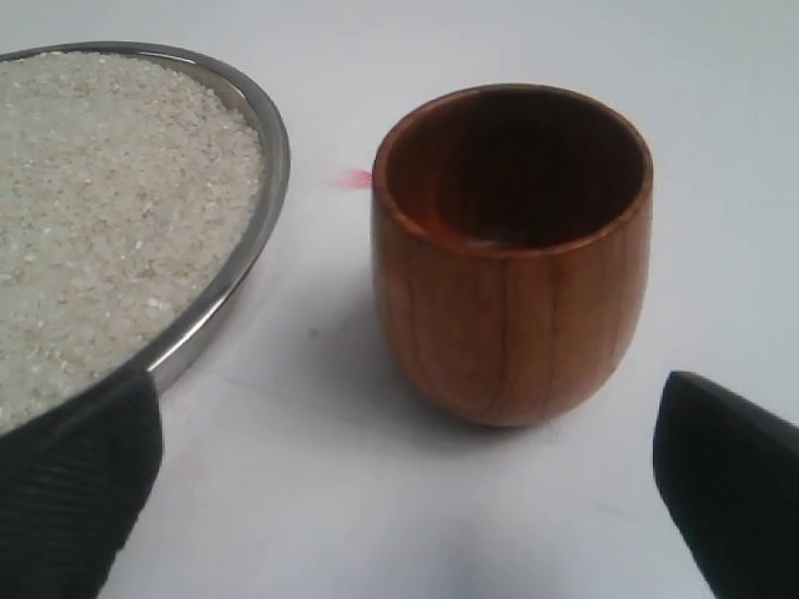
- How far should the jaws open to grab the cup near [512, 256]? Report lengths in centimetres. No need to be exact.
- The cup near [512, 256]: about 7 cm.
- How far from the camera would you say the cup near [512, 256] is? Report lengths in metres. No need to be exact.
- The depth is 0.12 m.
